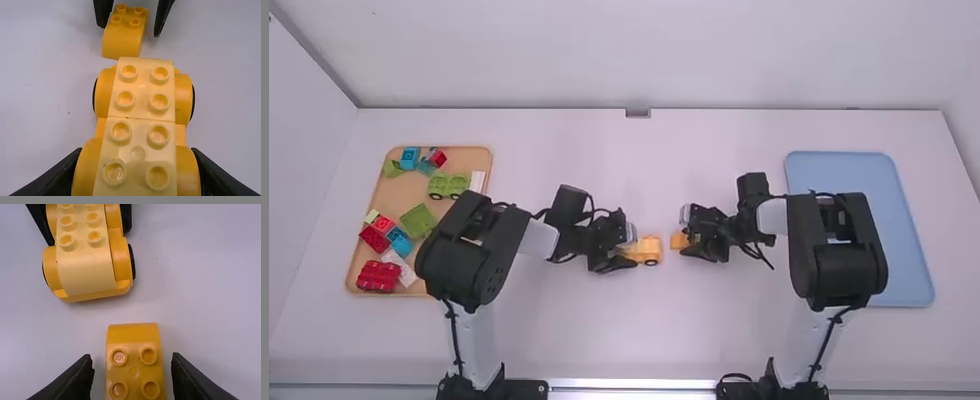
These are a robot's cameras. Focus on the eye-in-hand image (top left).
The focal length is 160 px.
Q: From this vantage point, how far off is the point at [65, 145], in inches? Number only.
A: 4.2
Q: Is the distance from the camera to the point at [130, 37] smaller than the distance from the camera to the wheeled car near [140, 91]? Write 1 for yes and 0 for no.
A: 0
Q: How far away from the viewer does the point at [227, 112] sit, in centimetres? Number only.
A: 12.0
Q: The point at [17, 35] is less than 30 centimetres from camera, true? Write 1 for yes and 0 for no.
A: 1
